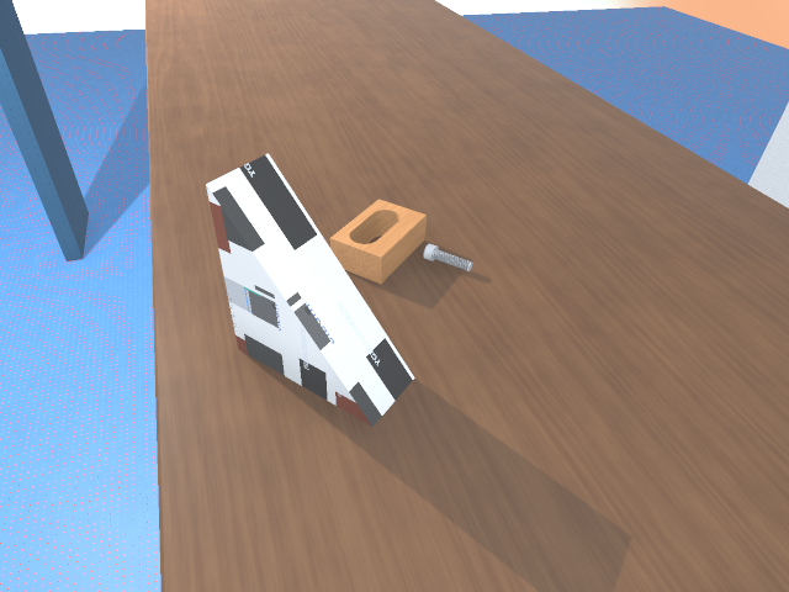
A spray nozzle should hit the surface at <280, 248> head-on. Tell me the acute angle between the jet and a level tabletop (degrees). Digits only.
42
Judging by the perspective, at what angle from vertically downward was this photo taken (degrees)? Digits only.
50
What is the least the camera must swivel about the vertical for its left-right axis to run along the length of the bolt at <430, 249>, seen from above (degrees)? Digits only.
30
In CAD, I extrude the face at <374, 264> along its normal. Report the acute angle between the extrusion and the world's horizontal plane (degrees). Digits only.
0
